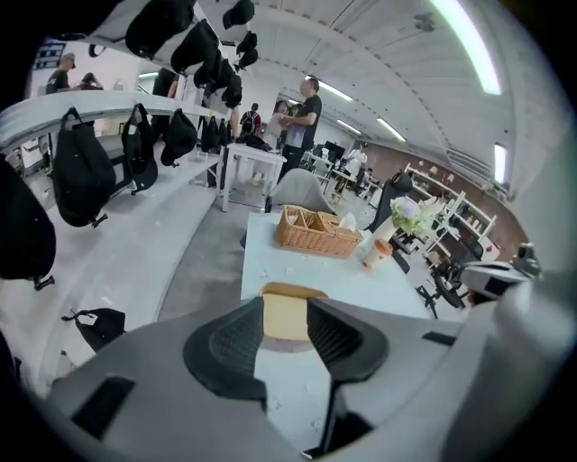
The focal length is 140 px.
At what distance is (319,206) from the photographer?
40.53 inches

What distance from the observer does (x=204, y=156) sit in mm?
1036

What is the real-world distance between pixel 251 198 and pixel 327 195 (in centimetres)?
216.2

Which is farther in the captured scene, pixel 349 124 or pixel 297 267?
pixel 349 124

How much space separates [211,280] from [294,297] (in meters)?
0.836

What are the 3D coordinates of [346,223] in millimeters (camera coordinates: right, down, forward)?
(232, -30, 506)

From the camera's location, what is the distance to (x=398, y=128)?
9.172 feet

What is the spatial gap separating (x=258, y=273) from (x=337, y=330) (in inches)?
11.87

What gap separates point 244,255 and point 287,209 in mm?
227

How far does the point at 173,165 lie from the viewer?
51.8cm

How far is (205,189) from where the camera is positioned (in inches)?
59.74

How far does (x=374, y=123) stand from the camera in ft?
11.710

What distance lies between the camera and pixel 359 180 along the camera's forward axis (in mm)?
4816

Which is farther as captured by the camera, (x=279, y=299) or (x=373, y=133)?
(x=373, y=133)

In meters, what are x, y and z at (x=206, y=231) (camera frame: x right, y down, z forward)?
(-0.809, 0.005, 1.240)

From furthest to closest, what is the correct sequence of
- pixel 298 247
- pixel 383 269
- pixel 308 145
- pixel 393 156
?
1. pixel 393 156
2. pixel 308 145
3. pixel 383 269
4. pixel 298 247

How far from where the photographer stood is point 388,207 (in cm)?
104.7

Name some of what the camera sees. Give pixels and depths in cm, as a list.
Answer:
- container (286,324): 26.2 cm
